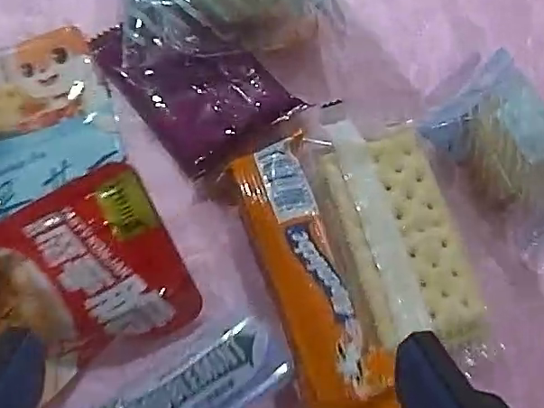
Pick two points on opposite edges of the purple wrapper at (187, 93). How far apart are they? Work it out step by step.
True size ≈ 4.5 cm
Opposite edges: (148, 126), (238, 53)
Apparent size = √((238 − 148)² + (126 − 53)²) = 116 px
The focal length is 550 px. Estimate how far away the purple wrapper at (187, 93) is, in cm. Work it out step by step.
Distance from the camera = focal length × true size / apparent size = 550 × 4.5 / 116 = 21.3 cm
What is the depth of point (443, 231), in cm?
18.5
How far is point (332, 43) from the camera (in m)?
0.227
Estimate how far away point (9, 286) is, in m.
0.159
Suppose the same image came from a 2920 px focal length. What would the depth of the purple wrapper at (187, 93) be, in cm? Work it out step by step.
Distance from the camera = focal length × true size / apparent size = 2920 × 4.5 / 116 = 113.3 cm
